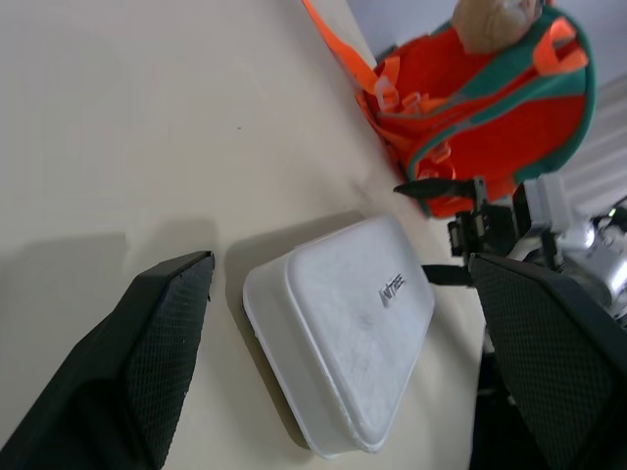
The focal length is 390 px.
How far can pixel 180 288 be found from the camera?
0.260ft

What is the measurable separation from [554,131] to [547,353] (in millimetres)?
455

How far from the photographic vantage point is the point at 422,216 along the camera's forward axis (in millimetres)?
490

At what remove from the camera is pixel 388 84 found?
0.48m

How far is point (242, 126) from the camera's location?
0.704ft

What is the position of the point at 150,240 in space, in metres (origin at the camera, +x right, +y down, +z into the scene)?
(-0.058, 0.001, 0.137)

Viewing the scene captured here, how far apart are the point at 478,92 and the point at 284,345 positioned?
398 millimetres

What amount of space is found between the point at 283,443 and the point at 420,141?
39.5 centimetres

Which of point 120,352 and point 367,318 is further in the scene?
point 367,318

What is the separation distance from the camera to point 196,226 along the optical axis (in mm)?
159

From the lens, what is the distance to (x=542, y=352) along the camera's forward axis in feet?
0.23

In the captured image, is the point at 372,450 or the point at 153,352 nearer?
the point at 153,352

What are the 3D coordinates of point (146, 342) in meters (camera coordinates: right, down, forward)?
(-0.028, 0.018, 0.063)

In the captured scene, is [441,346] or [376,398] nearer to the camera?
[376,398]

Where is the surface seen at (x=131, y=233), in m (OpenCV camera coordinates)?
(-0.062, -0.001, 0.132)

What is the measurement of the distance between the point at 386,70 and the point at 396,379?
16.70 inches

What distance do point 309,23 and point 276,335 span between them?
0.36 m

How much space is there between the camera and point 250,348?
157 millimetres

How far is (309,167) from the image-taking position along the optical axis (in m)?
0.27

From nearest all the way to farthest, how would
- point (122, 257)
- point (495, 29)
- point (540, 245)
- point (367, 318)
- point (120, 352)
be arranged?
point (120, 352), point (122, 257), point (367, 318), point (540, 245), point (495, 29)

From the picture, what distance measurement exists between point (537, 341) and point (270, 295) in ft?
0.31

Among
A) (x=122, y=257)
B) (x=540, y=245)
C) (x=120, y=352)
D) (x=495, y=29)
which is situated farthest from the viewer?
(x=495, y=29)

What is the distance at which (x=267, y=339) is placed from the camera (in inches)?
5.88
